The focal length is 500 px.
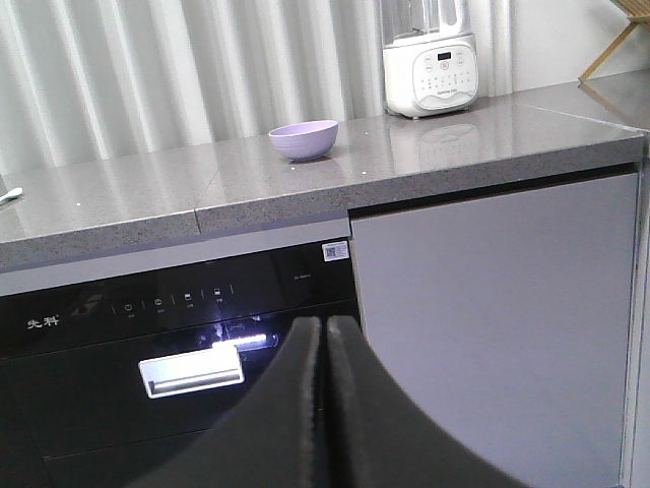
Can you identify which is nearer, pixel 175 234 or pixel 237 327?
pixel 175 234

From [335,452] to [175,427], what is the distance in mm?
918

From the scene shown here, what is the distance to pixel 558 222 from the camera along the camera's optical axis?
2.691 ft

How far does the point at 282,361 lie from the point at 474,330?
0.85 meters

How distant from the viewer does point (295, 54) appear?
4.363 feet

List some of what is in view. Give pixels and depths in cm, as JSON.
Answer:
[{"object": "white blender", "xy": [429, 62], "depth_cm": 113.1}]

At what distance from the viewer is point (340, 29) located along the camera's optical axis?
1322 millimetres

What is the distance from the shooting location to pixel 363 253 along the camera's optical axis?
81.8 centimetres

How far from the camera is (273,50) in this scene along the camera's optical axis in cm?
132.7

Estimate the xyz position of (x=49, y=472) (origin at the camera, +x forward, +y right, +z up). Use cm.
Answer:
(92.5, -49.7, -43.5)

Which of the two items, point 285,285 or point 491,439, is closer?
point 285,285

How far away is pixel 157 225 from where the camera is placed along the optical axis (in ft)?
2.50

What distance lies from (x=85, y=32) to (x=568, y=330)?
1289mm

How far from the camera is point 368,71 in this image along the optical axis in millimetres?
1367

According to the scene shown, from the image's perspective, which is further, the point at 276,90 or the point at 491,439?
the point at 276,90

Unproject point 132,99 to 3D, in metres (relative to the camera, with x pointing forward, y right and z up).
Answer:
(1.355, -0.510, 0.348)

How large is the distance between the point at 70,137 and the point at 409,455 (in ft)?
4.96

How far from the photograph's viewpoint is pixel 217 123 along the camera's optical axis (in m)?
1.39
